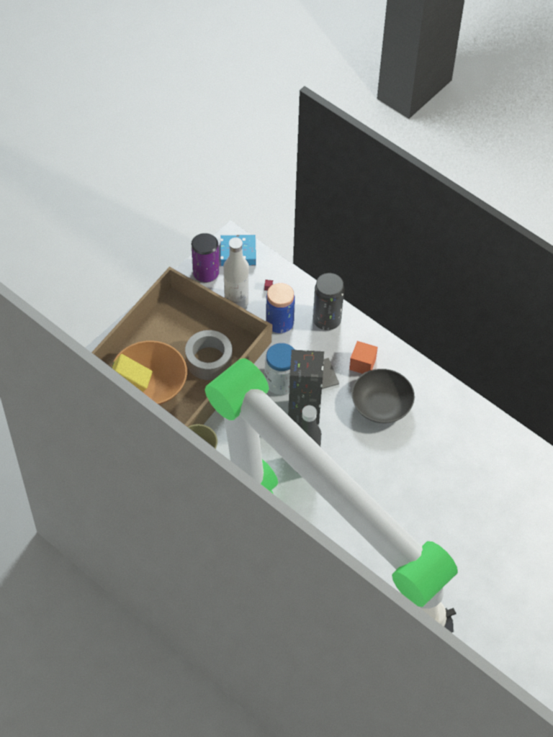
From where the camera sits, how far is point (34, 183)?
4.582 m

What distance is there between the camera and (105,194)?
4562 millimetres

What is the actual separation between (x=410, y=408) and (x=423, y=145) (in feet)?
5.035

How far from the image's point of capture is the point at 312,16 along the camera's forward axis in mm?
4998

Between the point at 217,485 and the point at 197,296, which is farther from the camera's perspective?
the point at 197,296

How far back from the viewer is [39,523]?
12.651 feet

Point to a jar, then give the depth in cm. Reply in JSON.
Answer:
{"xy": [280, 307], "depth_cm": 345.5}

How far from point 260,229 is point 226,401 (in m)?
1.699

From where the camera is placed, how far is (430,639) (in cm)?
255.6

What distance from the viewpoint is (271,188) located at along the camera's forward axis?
15.040ft

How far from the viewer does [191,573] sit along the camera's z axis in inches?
127.67

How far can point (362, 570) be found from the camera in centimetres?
258.9

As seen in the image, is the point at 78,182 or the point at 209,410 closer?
the point at 209,410

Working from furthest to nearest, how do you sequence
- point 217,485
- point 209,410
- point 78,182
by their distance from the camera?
point 78,182 > point 209,410 > point 217,485

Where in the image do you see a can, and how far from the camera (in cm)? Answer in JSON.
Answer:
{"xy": [205, 257], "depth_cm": 353.2}

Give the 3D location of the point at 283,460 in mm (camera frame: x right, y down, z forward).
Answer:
(16, 209, 3356)

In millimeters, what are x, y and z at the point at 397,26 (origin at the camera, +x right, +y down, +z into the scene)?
(367, -1038, 4483)

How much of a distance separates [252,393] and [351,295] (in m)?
1.289

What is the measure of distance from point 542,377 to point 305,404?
0.740 meters
